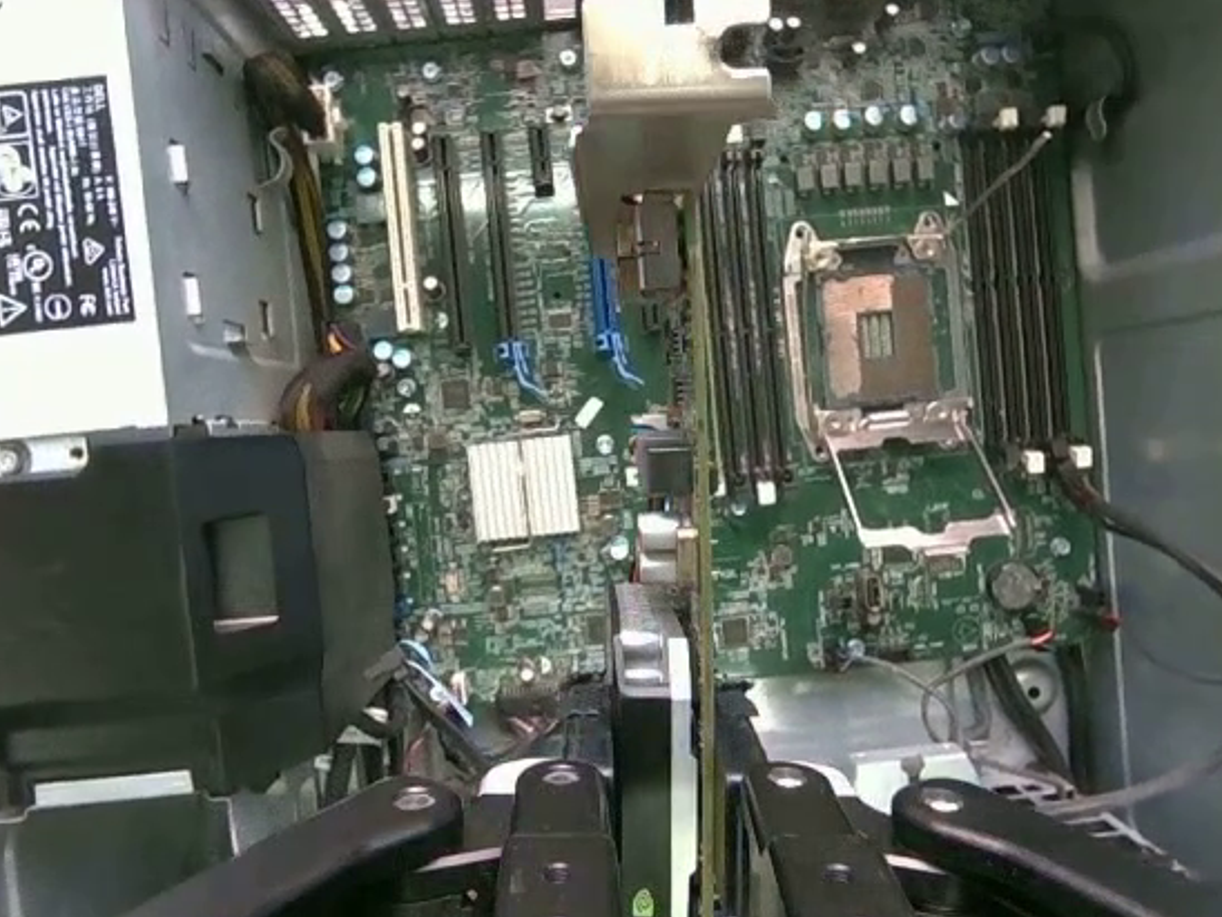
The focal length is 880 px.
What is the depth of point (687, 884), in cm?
12.6
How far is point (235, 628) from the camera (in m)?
0.24
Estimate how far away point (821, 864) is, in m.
0.09
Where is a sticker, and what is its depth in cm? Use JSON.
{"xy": [18, 159], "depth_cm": 22.8}
